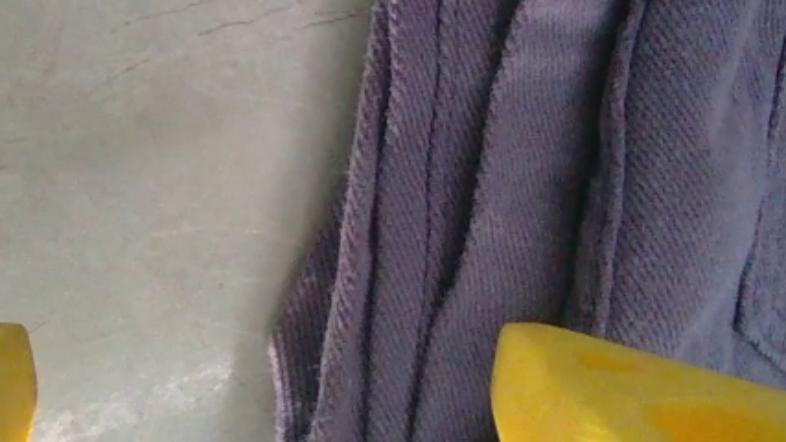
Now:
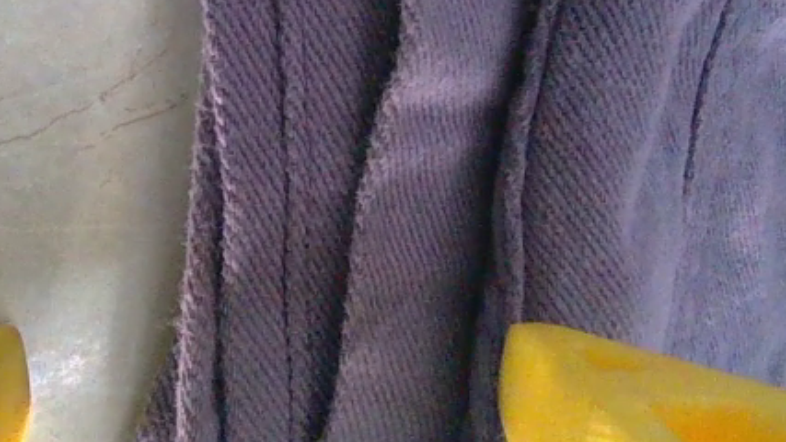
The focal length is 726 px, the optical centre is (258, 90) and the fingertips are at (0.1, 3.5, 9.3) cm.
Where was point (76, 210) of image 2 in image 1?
[274, 84]
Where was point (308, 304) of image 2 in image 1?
[446, 177]
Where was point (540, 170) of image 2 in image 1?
[641, 79]
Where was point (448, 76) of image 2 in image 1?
out of view
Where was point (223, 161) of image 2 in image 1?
[393, 46]
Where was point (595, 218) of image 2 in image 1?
[687, 118]
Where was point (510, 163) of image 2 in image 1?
[616, 74]
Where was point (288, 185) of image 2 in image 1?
[438, 74]
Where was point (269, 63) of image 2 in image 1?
out of view
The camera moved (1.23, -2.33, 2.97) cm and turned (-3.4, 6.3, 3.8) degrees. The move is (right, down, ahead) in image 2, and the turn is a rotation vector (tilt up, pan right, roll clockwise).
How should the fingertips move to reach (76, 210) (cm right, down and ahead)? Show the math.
Match in image 1: (274, 84)
Lens distortion: small
Without the rotation = (274, 84) rotated by (3.4, -6.3, -3.8) degrees = (192, 42)
Disparity in y = 42 - 210 = -168 px
Pixels from centre = 42 - 90 = -48 px
Depth = (focal length * move down - pixels from centre * move ahead) / disparity = (726 * (-2.33) - (-48) * 2.97) / (-168) = (-1691.58 - (-142.56)) / (-168) = -1549.02 / (-168) = 9.2 cm
Right of the camera = (x - centre x) * depth / focal length = (76 - 258) * 9.2 / 726 = -2.3 cm
Down from the camera = (y - centre y) * depth / focal length = (210 - 90) * 9.2 / 726 = 1.5 cm
Offset = (right, down, depth) - fingertips = (-2.3, 1.5, 9.2) - (0.1, 3.5, 9.3) = (-2.4, -2.0, -0.1) cm
Is that point where the fingertips would close? no
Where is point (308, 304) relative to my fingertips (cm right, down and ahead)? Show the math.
Match in image 1: (446, 177)
Lens distortion: small
Without the rotation = (446, 177) rotated by (3.4, -6.3, -3.8) degrees = (366, 122)
Disparity in y = 122 - 304 = -182 px
Pixels from centre = 122 - 90 = 32 px
Depth = (focal length * move down - pixels from centre * move ahead) / disparity = (726 * (-2.33) - 32 * 2.97) / (-182) = (-1691.58 - 95.04) / (-182) = -1786.62 / (-182) = 9.8 cm
Right of the camera = (x - centre x) * depth / focal length = (308 - 258) * 9.8 / 726 = 0.7 cm
Down from the camera = (y - centre y) * depth / focal length = (304 - 90) * 9.8 / 726 = 2.9 cm
Offset = (right, down, depth) - fingertips = (0.7, 2.9, 9.8) - (0.1, 3.5, 9.3) = (0.6, -0.6, 0.5) cm
Is that point where the fingertips would close? maybe
